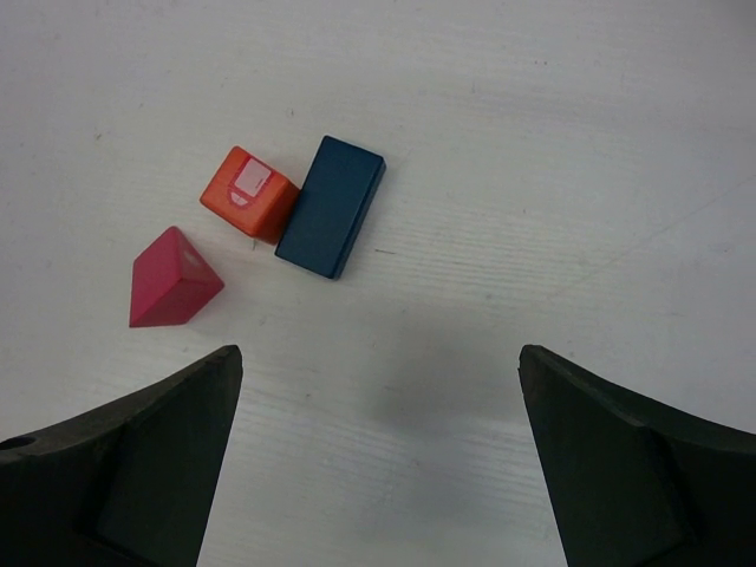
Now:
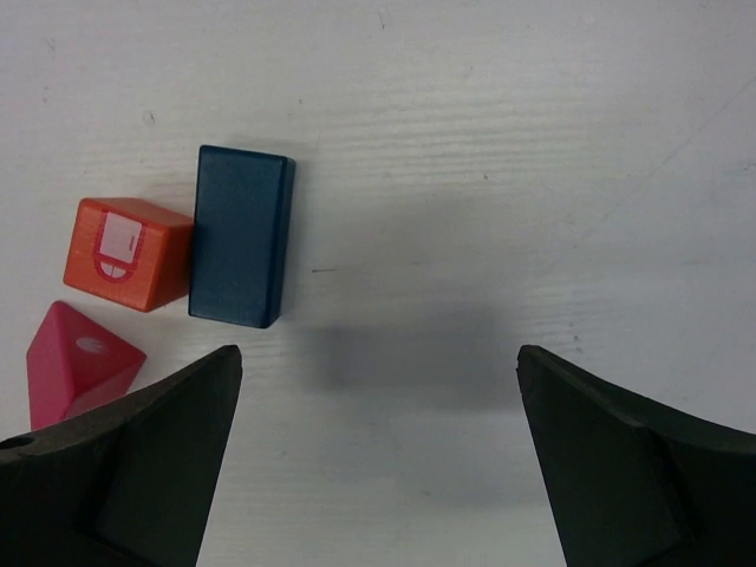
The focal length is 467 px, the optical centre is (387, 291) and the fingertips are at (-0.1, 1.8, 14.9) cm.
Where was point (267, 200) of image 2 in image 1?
[361, 184]
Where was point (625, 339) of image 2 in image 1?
[612, 365]
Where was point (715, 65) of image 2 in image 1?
[710, 170]
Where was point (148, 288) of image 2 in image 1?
[256, 220]
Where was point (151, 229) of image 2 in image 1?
[276, 178]
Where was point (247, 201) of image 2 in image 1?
[346, 181]
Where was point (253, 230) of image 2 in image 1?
[343, 203]
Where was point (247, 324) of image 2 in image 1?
[317, 271]
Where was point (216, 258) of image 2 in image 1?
[310, 216]
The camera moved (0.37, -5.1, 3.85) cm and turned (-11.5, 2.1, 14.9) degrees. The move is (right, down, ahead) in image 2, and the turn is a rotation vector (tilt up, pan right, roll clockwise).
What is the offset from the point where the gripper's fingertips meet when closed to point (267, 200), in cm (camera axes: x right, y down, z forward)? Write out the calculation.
Same point in image 1: (361, 184)
Lens distortion: small
Corrected for the turn = (361, 184) rotated by (11.5, -2.1, -14.9) degrees = (300, 93)
Parallax in y = 93 − 200 = -107 px
Pixels from centre = 93 − 291 = -198 px
Depth = (focal length × move down − pixels from centre × move ahead) ÷ parallax = (467 × (-5.1) − (-198) × 3.85) ÷ (-107) = (-2381.7 − (-762.3)) ÷ (-107) = -1619.4 ÷ (-107) = 15.1 cm
Right of the camera = (x − centre x) × depth ÷ focal length = (267 − 387) × 15.1 ÷ 467 = -3.9 cm
Down from the camera = (y − centre y) × depth ÷ focal length = (200 − 291) × 15.1 ÷ 467 = -2.9 cm
From the fingertips = (right, down, depth) − fingertips = (-3.9, -2.9, 15.1) − (-0.1, 1.8, 14.9) = (-3.8, -4.7, 0.2) cm
If I closed now, would that point be between the fingertips? no
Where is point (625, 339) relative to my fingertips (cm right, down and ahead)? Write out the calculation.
Same point in image 1: (612, 365)
Lens distortion: small
Corrected for the turn = (612, 365) rotated by (11.5, -2.1, -14.9) degrees = (591, 214)
Parallax in y = 214 − 339 = -125 px
Pixels from centre = 214 − 291 = -77 px
Depth = (focal length × move down − pixels from centre × move ahead) ÷ parallax = (467 × (-5.1) − (-77) × 3.85) ÷ (-125) = (-2381.7 − (-296.45)) ÷ (-125) = -2085.25 ÷ (-125) = 16.7 cm
Right of the camera = (x − centre x) × depth ÷ focal length = (625 − 387) × 16.7 ÷ 467 = 8.5 cm
Down from the camera = (y − centre y) × depth ÷ focal length = (339 − 291) × 16.7 ÷ 467 = 1.7 cm
From the fingertips = (right, down, depth) − fingertips = (8.5, 1.7, 16.7) − (-0.1, 1.8, 14.9) = (8.6, -0.1, 1.8) cm
If I closed now, would that point be between the fingertips? no
